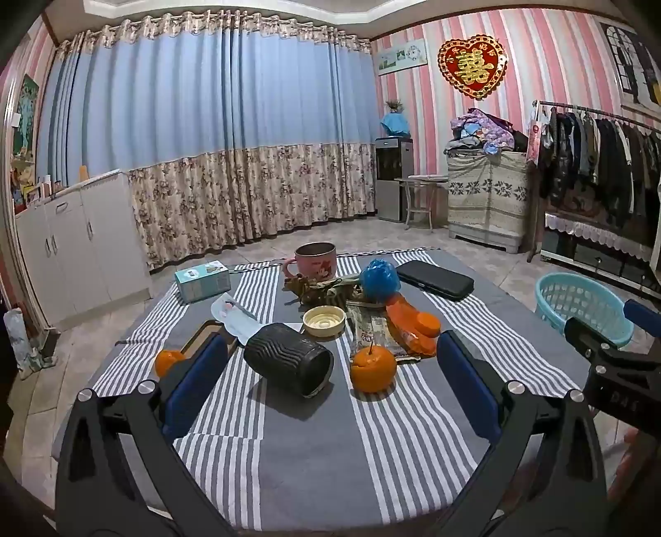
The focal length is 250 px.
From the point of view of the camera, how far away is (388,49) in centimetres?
246.0

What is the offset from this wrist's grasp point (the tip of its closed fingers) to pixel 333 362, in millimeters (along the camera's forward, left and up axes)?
(133, -4, -73)

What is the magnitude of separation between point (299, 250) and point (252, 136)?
2222mm

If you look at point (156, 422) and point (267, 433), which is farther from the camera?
point (267, 433)

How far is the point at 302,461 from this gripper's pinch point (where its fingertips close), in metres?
0.141

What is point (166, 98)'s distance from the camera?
1.586m

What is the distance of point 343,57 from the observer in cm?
246.4

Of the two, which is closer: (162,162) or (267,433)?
(267,433)

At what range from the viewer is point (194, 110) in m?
1.791

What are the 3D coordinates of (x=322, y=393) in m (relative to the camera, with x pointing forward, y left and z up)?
(0.252, 0.008, -0.142)

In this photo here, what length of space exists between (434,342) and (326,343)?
0.481ft

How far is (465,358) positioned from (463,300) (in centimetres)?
37.0

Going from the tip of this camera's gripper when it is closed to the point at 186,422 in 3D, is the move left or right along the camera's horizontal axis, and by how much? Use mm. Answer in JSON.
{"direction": "left", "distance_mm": 48}

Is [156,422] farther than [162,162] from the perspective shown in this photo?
No

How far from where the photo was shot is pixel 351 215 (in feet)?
10.423

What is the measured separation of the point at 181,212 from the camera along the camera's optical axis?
2.031 meters

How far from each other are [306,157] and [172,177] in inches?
56.74

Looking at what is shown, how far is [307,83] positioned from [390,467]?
10.208 feet

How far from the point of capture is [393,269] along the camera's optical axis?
15.09 inches

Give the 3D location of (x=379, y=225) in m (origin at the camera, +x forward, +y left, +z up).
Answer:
(2.892, -0.563, 0.433)

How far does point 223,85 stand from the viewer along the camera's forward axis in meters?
1.867

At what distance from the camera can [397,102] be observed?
105.22 inches

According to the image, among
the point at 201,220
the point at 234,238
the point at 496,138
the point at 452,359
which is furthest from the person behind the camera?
the point at 234,238

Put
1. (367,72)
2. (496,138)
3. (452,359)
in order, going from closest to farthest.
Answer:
1. (452,359)
2. (496,138)
3. (367,72)

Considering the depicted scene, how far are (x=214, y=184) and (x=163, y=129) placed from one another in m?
0.754

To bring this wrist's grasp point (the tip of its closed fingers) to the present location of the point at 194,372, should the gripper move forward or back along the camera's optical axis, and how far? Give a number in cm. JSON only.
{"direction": "back", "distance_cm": 5.4}

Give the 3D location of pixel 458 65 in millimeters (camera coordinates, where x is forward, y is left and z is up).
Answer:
(1898, -1411, 2165)
